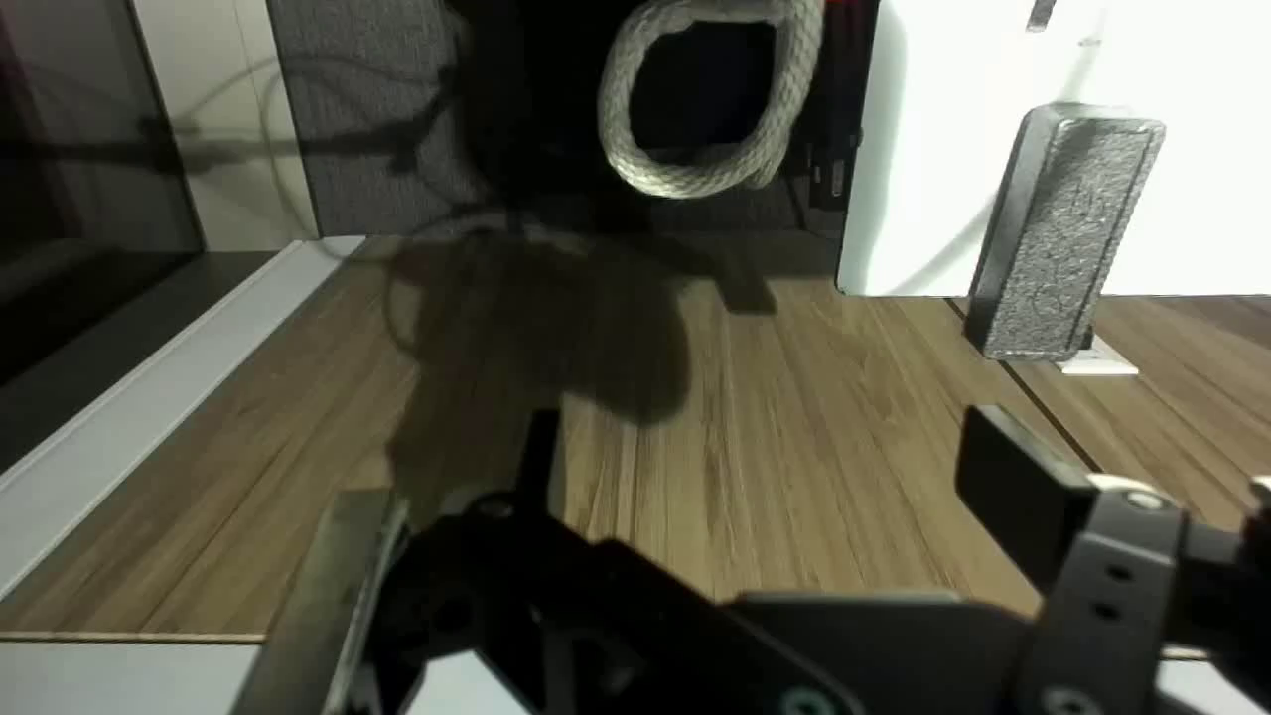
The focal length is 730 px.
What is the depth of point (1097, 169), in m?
0.35
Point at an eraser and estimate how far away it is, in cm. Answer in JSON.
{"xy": [1067, 228], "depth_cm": 36.6}
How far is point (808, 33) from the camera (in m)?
0.33
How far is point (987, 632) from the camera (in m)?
0.09
